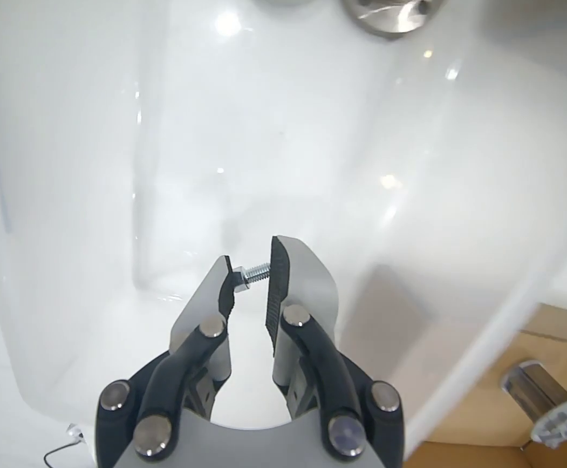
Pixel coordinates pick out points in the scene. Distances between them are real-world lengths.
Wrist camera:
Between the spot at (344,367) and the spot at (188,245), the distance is 145 millimetres.
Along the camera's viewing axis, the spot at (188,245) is 184 millimetres out.
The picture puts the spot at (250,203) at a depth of 176 millimetres.
